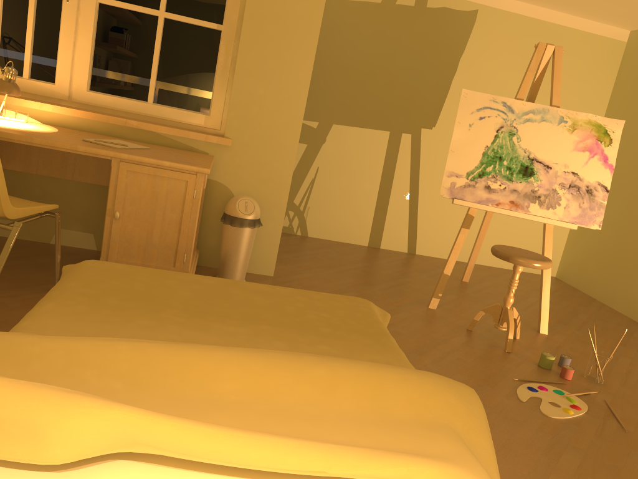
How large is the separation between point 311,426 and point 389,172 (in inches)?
159

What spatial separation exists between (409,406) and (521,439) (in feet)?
3.64

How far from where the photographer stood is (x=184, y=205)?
2804 millimetres

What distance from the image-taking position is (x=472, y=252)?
176 inches

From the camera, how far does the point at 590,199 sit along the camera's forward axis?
3.56 metres

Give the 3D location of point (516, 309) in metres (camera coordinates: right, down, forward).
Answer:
(1.47, 0.52, 4.11)

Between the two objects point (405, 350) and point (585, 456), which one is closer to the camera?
point (585, 456)

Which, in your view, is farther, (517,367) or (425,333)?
(425,333)

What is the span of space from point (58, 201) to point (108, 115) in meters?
0.62

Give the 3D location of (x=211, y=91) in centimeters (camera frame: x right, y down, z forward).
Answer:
(-68, -93, 349)

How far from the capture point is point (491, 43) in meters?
4.92

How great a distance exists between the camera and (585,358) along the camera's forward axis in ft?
10.9

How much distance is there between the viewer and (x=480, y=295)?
4266 mm

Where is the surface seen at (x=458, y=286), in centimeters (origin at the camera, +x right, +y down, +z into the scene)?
(112, 38, 442)

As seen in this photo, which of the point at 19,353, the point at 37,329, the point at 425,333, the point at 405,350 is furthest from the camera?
the point at 425,333

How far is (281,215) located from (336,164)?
5.04 feet

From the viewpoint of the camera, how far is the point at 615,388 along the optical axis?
2949 mm

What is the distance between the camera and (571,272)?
536 centimetres

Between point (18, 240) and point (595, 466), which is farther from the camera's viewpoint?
point (18, 240)

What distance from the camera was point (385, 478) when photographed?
1.07 meters

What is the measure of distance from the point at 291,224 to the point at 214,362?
149 inches

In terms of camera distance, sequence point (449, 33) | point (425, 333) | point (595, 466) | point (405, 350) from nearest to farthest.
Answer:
point (595, 466) < point (405, 350) < point (425, 333) < point (449, 33)

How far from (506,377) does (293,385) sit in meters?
1.83
